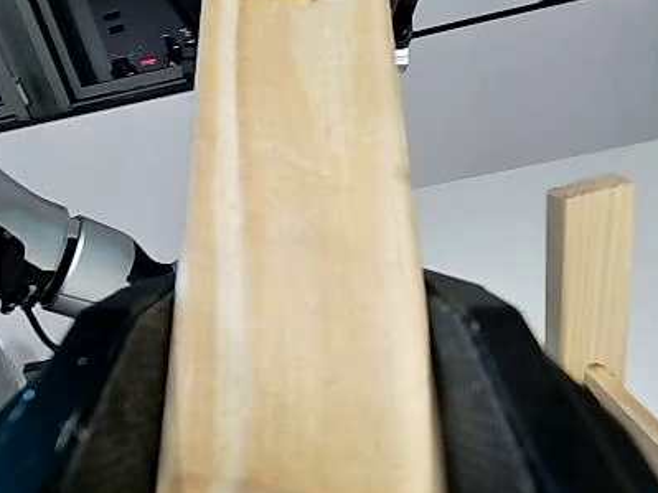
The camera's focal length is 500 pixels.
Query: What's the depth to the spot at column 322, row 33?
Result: ~3.8 inches
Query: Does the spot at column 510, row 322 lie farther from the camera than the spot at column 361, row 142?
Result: no
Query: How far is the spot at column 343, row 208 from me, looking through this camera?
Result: ~3.3 inches
